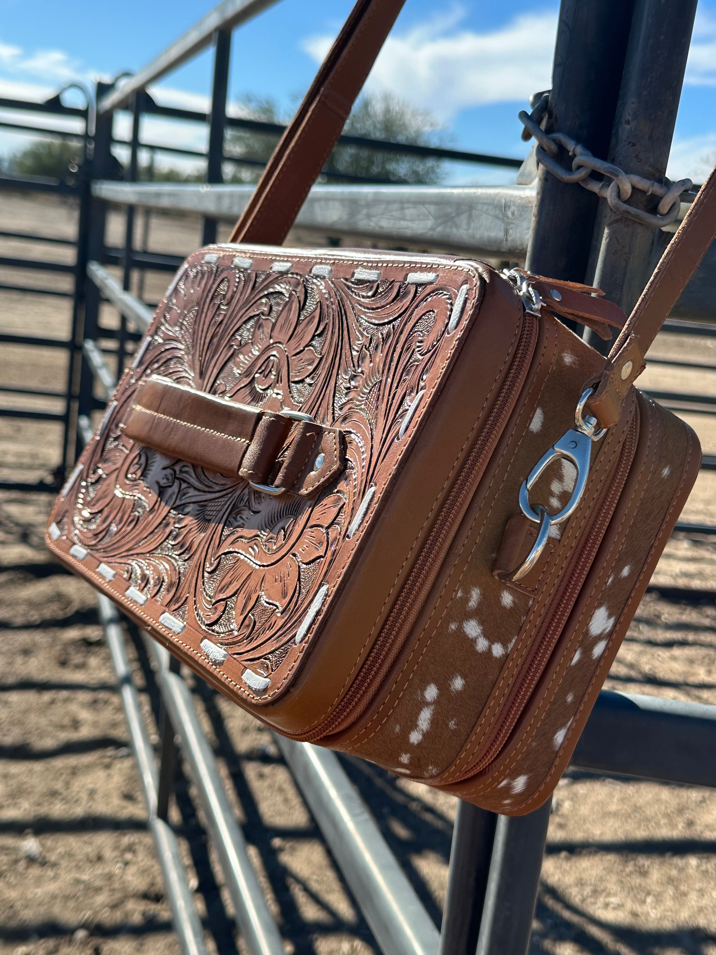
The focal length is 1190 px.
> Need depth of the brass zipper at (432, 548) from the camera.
The distance from the camera to the brass zipper at (432, 548) is 46.1cm.
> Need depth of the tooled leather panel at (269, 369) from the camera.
The distance from the camera to the tooled leather panel at (269, 369) is 57.0cm.
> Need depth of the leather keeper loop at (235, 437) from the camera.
The distance from the camera to the leather keeper loop at (235, 437) is 56.2cm.
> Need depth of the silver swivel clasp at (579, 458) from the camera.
The distance from the camera to the silver swivel clasp at (579, 458) is 45.7cm.
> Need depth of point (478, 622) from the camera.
The distance from the camera to point (478, 622) is 47.0cm.
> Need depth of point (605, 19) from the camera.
The distance from the camera to point (605, 19) is 46.6cm.
